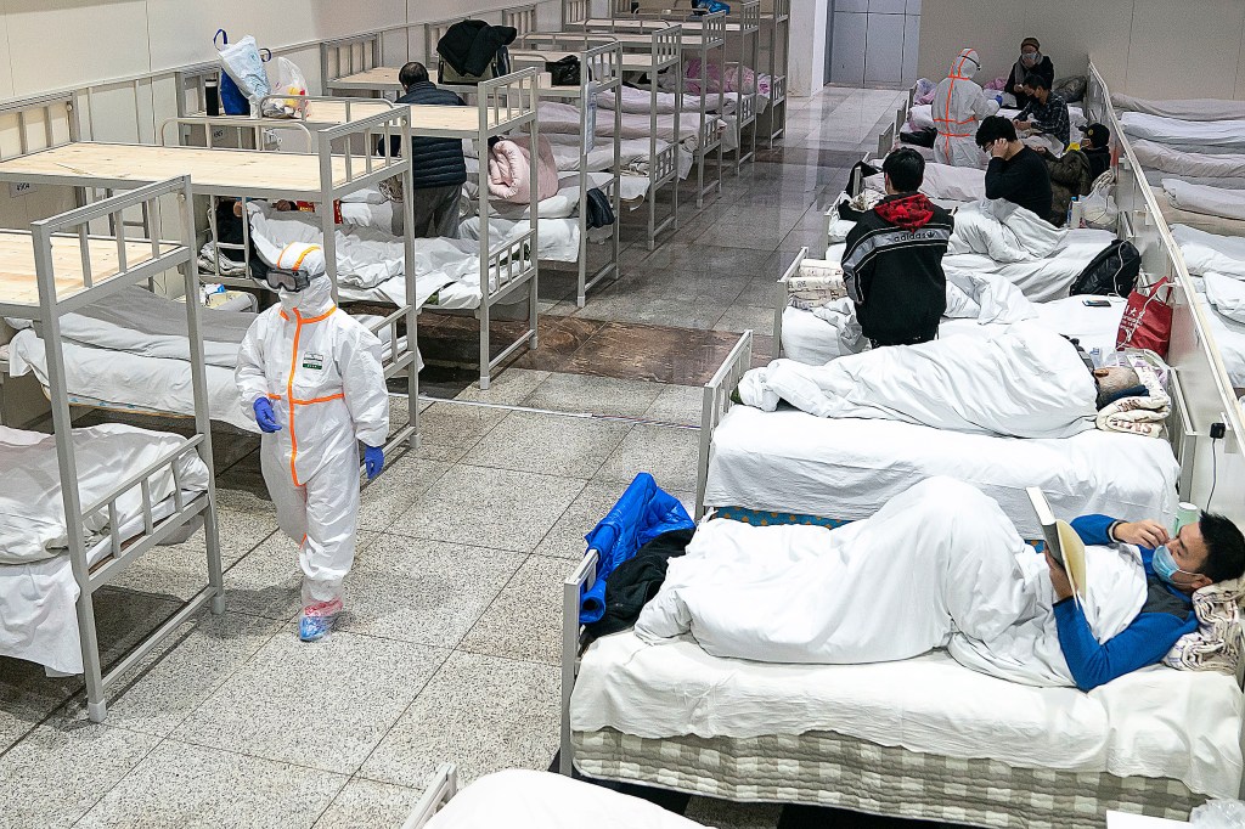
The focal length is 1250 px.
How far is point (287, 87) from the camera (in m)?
7.312
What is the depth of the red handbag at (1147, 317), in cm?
574.6
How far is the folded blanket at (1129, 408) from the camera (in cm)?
518.4
